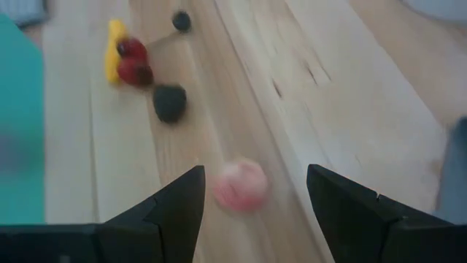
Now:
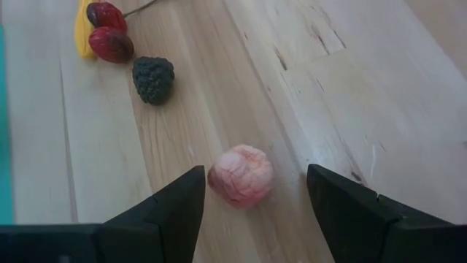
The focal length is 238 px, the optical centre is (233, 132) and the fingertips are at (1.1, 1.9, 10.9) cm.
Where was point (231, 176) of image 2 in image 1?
[232, 184]
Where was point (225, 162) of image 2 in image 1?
[228, 173]
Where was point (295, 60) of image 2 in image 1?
[289, 90]
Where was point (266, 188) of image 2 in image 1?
[261, 195]
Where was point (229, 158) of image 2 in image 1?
[231, 170]
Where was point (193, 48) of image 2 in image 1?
[203, 77]
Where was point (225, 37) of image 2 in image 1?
[230, 69]
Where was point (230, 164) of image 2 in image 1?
[231, 174]
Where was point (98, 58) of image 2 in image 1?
[124, 83]
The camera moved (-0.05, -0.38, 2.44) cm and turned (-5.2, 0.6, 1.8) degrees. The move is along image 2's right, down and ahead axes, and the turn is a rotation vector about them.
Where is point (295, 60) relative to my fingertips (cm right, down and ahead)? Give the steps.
Match in image 1: (289, 90)
Lens distortion: small
With the camera's turn undone = (289, 90) rotated by (5.2, -0.6, -1.8) degrees = (286, 66)
Shift in x = 286 − 295 = -9 px, too small to triangulate
Depth by eye ≈ 14.1 cm
Right of the camera = (x − centre x) × depth / focal length = (295 − 233) × 14.1 / 238 = 3.7 cm
Down from the camera = (y − centre y) × depth / focal length = (60 − 132) × 14.1 / 238 = -4.3 cm
Offset = (right, down, depth) − fingertips = (3.7, -4.3, 14.1) − (1.1, 1.9, 10.9) = (2.6, -6.2, 3.2) cm
Between the fingers? no
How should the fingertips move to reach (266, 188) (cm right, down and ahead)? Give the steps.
Match in image 1: (261, 195)
Lens distortion: small
With the camera's turn undone = (261, 195) rotated by (5.2, -0.6, -1.8) degrees = (260, 171)
Shift in y = 171 − 188 = -17 px
Pixels from centre = 171 − 132 = 39 px
Depth = (focal length × move down − pixels from centre × move ahead) / shift = (238 × (-0.38) − 39 × 2.44) / (-17) = (-90.44 − 95.16) / (-17) = -185.6 / (-17) = 10.9 cm
Right of the camera = (x − centre x) × depth / focal length = (266 − 233) × 10.9 / 238 = 1.5 cm
Down from the camera = (y − centre y) × depth / focal length = (188 − 132) × 10.9 / 238 = 2.6 cm
Offset = (right, down, depth) − fingertips = (1.5, 2.6, 10.9) − (1.1, 1.9, 10.9) = (0.4, 0.7, 0.0) cm
Between the fingers? yes
